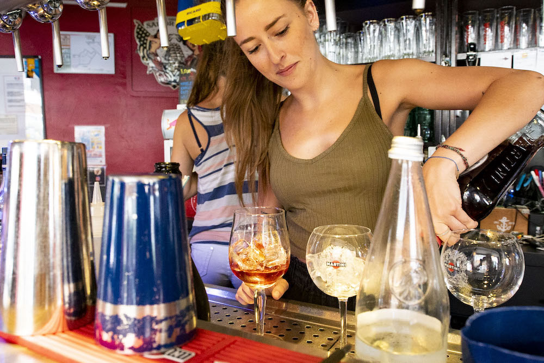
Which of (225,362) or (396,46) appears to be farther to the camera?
(396,46)

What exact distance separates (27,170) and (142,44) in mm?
3767

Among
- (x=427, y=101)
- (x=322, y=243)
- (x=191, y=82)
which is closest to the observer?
(x=322, y=243)

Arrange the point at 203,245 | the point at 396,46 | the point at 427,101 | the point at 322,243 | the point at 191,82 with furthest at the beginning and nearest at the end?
the point at 191,82
the point at 396,46
the point at 203,245
the point at 427,101
the point at 322,243

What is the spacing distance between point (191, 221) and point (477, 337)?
2.88 meters

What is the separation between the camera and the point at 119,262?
56 cm

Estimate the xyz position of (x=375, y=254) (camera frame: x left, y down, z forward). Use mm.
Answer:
(-148, 104, 624)

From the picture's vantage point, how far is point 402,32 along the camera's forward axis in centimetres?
285

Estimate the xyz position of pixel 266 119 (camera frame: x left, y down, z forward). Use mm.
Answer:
(18, -216, 1503)

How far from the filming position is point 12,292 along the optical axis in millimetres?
618

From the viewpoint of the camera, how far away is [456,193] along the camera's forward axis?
0.80 meters

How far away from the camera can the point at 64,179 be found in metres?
0.63

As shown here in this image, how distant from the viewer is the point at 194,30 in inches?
101

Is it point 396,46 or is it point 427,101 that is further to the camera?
point 396,46

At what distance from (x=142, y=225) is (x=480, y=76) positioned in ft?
3.23

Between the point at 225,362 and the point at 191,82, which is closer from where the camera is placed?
the point at 225,362

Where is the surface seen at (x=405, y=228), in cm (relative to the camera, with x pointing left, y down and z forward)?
(-18, 6, 59)

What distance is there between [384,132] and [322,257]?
68 centimetres

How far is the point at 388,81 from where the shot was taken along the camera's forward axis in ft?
4.36

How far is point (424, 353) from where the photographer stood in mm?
521

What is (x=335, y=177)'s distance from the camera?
4.34 feet

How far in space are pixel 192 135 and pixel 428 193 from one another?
1183mm

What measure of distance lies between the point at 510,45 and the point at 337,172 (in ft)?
6.80
